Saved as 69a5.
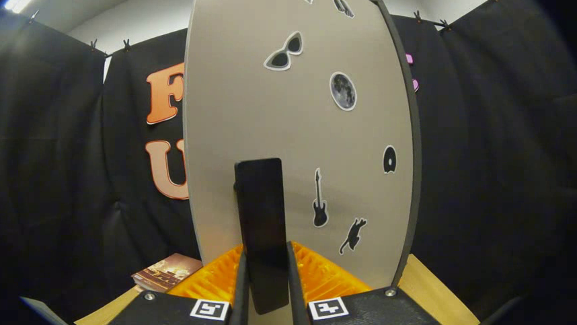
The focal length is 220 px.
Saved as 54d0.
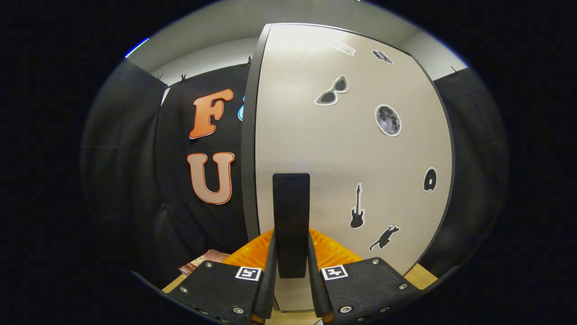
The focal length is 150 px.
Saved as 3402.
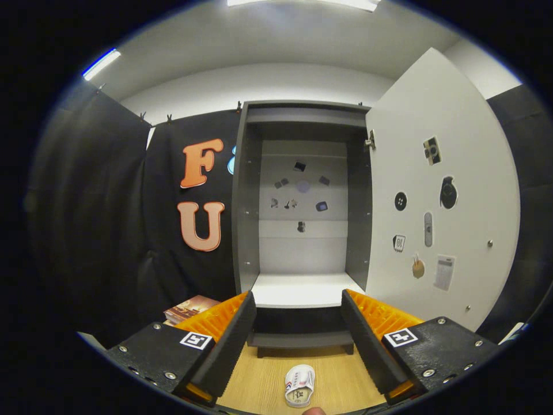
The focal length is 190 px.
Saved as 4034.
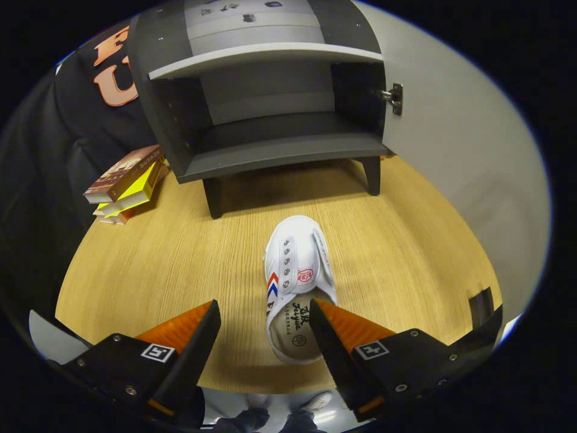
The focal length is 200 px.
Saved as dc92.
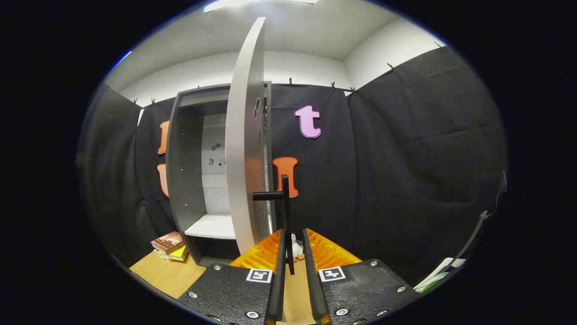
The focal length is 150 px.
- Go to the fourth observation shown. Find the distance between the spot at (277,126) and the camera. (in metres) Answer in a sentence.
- The picture puts the spot at (277,126) at a depth of 0.387 metres.
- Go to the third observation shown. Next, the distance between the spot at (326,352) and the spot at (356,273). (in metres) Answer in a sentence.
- The 3D distance between the spot at (326,352) and the spot at (356,273) comes to 0.371 metres.
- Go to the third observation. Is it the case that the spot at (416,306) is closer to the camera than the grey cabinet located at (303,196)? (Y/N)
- Y
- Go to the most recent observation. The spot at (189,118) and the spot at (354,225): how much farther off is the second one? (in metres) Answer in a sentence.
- Measured from the camera, the spot at (354,225) sits behind the spot at (189,118) by 0.445 metres.
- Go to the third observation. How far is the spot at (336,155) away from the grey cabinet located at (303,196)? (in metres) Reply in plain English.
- Straight-line distance, the spot at (336,155) to the grey cabinet located at (303,196): 0.247 metres.
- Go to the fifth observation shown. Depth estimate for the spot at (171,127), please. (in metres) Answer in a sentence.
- Relative to the camera, the spot at (171,127) sits at a depth of 0.397 metres.
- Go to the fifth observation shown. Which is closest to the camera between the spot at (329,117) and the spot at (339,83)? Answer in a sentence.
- When the spot at (329,117) and the spot at (339,83) are compared by distance to the camera, the closer is the spot at (329,117).
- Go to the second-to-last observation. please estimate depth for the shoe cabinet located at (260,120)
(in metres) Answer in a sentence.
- From where the picture was taken, the shoe cabinet located at (260,120) is about 0.432 metres away.
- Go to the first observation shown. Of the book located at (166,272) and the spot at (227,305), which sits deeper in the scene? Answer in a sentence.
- Out of the book located at (166,272) and the spot at (227,305), the one further from the camera is the book located at (166,272).
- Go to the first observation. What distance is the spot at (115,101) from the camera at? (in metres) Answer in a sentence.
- The picture puts the spot at (115,101) at a depth of 0.819 metres.
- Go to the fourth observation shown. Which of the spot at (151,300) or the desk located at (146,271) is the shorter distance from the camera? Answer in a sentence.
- Comparing how far the spot at (151,300) and the desk located at (146,271) are from the camera, the nearer is the spot at (151,300).
